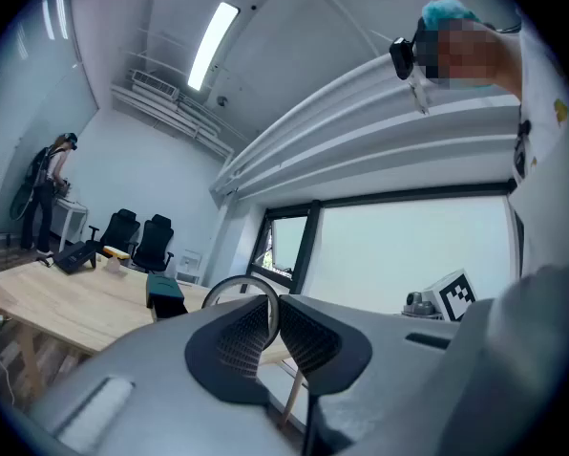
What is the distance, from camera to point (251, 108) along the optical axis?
6.480 feet

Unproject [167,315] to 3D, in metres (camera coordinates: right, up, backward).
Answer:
(-0.456, -0.353, -0.416)

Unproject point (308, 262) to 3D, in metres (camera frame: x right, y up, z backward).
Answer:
(0.246, -0.347, -1.423)

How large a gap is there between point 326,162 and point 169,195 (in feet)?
8.67

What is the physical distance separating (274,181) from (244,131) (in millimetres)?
1662

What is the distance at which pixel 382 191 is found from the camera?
1.07 meters

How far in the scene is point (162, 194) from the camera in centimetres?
206.0

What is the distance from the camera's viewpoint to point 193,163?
7.916ft

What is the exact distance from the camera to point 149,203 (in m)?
1.91

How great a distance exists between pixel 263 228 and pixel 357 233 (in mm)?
1365

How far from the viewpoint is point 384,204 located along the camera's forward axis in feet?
3.57

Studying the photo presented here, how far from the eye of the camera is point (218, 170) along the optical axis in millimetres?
2771

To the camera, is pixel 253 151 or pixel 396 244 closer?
pixel 396 244

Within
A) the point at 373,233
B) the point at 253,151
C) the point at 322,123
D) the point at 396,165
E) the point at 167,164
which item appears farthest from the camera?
the point at 167,164

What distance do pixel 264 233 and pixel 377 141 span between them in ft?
5.84

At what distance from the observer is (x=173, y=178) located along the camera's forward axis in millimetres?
2174

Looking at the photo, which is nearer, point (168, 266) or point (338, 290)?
point (338, 290)

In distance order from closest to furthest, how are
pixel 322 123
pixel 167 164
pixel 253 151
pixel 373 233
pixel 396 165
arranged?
pixel 396 165
pixel 322 123
pixel 373 233
pixel 253 151
pixel 167 164

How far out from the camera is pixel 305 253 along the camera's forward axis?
1415 mm

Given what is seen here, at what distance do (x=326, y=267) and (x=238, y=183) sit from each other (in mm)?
1669

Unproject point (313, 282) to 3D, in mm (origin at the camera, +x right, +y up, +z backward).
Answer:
(285, -528, -1340)

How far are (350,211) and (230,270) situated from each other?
5.459ft
